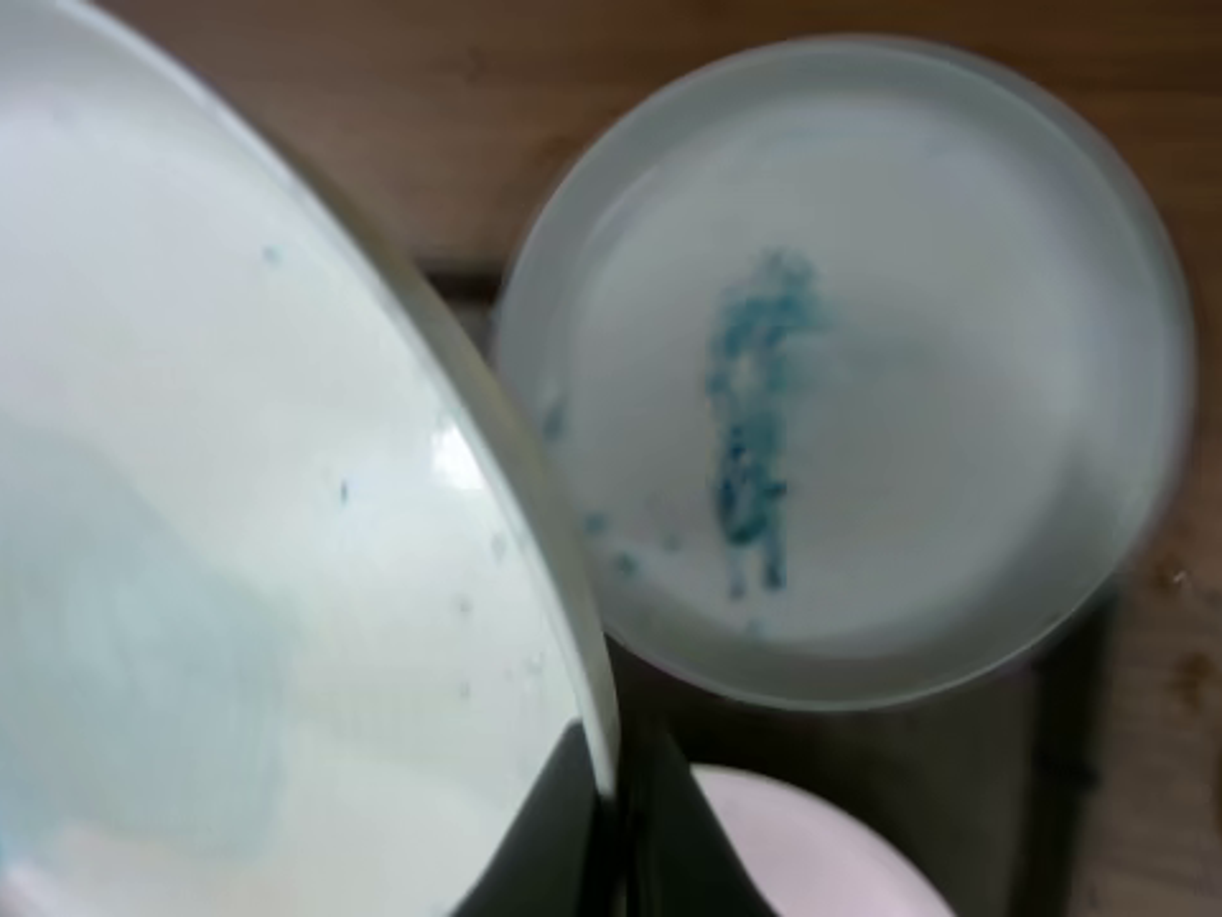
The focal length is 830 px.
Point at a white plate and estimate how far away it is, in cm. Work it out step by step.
Pixel: (846, 317)
Edge pixels: (728, 59), (987, 668)
Apparent span = √((987 - 728)² + (668 - 59)²) = 662 px
Actual span ≈ 20.7 cm
Depth = focal length × actual span / apparent span = 830 × 20.7 / 662 = 26.0 cm
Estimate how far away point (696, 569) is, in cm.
26.3
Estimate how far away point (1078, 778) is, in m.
0.25
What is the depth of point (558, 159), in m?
0.27
